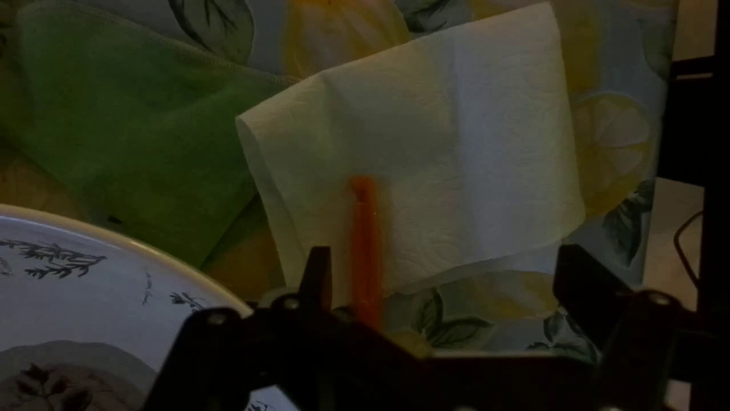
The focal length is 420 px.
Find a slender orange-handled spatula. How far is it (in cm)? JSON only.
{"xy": [366, 245], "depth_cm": 23.5}
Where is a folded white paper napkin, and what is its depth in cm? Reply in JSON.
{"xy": [490, 148], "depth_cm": 23.3}
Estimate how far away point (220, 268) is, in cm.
25.2
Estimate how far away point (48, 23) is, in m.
0.20
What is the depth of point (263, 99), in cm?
22.5
